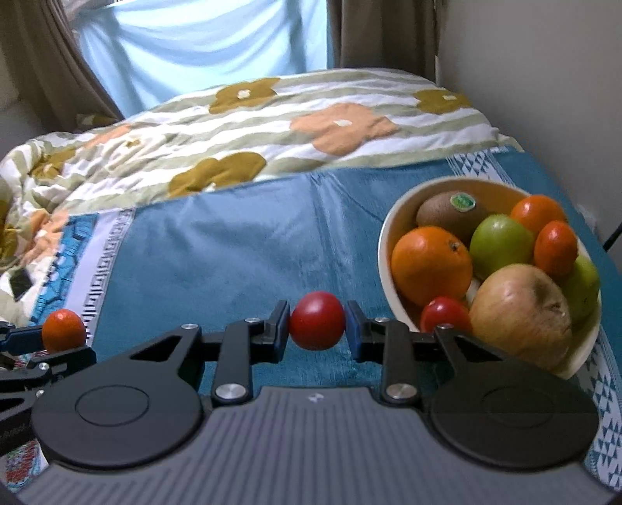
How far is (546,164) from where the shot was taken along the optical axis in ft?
2.225

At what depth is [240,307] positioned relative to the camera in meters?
0.213

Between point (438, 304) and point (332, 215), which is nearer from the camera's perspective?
point (438, 304)

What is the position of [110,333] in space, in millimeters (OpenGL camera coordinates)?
(-180, -84, -200)

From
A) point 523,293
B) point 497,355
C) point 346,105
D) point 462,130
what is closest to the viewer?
point 497,355

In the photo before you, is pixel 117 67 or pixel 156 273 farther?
pixel 117 67

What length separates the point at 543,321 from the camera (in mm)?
113

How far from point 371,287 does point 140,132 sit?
103.7 cm

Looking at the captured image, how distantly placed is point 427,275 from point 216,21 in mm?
1491

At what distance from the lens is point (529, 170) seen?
0.288 metres

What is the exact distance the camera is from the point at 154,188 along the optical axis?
2.191 ft

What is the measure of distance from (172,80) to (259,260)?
1455 mm

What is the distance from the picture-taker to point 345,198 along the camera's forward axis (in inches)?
11.14

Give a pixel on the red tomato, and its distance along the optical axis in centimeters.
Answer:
(318, 321), 12.2 centimeters

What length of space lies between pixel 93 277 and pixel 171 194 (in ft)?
1.461

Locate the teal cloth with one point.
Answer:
[241,256]

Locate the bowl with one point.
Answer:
(386, 249)

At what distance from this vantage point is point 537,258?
0.488 feet

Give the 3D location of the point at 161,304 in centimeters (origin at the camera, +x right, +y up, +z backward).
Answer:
(-13.1, -5.6, -21.9)

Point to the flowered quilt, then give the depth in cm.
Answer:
(272, 124), 78.3 cm

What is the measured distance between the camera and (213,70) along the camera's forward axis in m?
1.232
